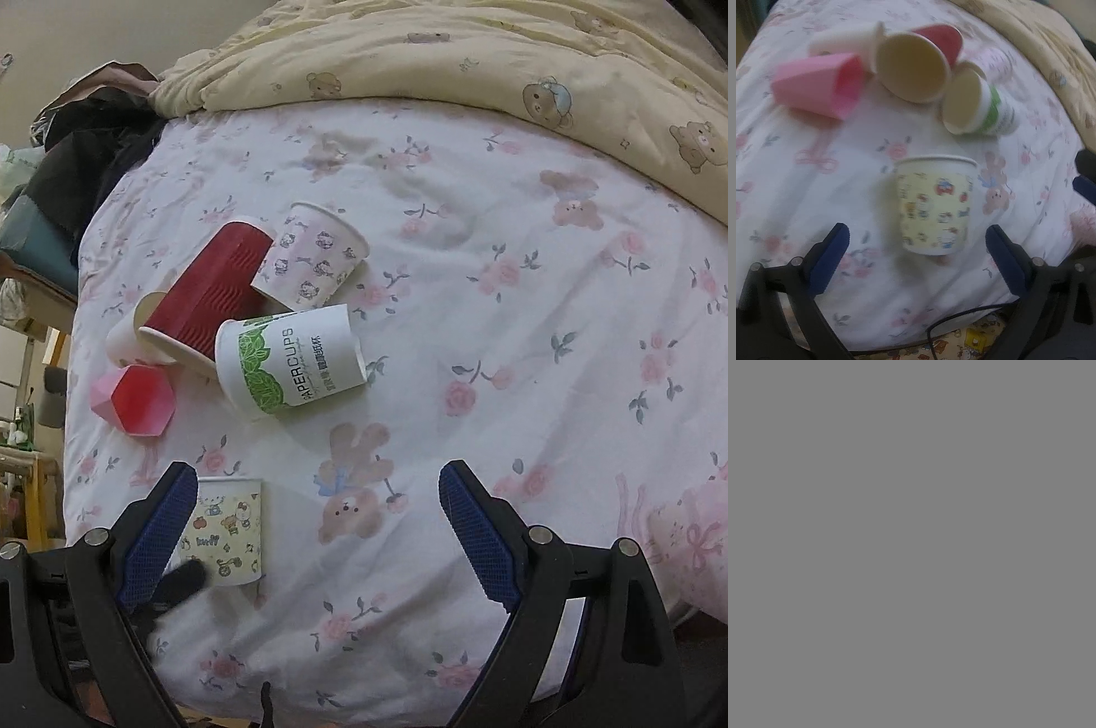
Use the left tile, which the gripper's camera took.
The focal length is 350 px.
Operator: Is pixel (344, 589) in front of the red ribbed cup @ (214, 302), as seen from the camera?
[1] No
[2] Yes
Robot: [2] Yes
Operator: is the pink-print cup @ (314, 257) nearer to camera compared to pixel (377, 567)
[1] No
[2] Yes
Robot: [1] No
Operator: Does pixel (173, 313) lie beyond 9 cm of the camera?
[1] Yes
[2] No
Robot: [1] Yes
